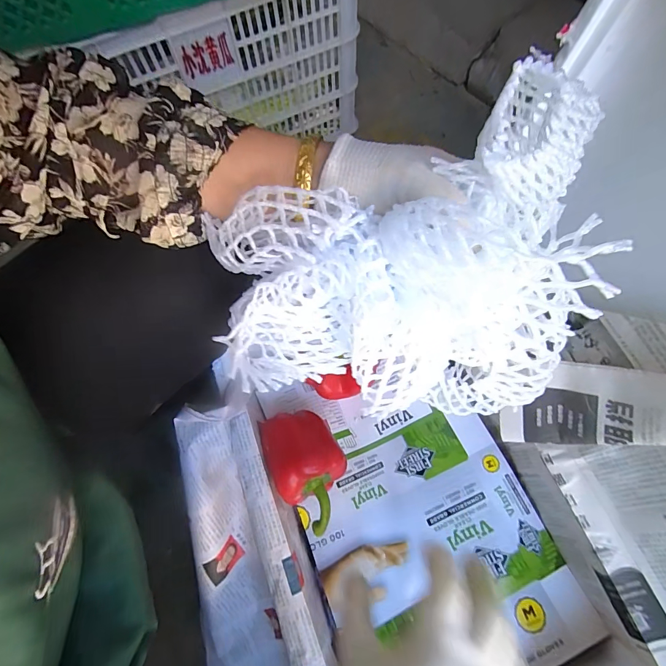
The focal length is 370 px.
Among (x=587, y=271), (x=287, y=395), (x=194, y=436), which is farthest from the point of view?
(x=287, y=395)

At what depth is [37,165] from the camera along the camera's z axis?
21.4 centimetres

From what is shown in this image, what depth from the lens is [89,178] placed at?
0.737 ft

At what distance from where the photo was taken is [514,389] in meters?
0.219

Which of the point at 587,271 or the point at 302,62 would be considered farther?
the point at 302,62

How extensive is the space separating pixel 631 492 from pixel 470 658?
8.66 inches

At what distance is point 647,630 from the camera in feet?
0.989

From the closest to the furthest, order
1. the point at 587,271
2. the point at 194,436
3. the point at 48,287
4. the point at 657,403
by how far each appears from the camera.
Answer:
1. the point at 587,271
2. the point at 657,403
3. the point at 48,287
4. the point at 194,436

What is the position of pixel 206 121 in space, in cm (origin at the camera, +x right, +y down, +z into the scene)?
(-7.6, -12.7, 22.3)

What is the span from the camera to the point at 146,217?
209mm

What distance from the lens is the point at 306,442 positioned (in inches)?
14.76

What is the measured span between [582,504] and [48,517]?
1.318ft

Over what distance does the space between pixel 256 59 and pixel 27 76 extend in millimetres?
445

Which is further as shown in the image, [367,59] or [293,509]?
[367,59]

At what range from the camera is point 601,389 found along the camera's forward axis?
279 millimetres

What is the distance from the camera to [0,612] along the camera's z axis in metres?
0.154

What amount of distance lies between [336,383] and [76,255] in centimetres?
27.0

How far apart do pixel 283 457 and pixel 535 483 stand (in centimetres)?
26.2

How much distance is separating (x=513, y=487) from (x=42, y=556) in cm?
41.7

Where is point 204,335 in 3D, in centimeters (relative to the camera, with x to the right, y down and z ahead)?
(-12.5, 0.3, 35.9)

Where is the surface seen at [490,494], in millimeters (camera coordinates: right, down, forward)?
(174, 179, 409)

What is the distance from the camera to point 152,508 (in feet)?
1.707

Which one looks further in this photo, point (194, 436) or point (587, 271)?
point (194, 436)
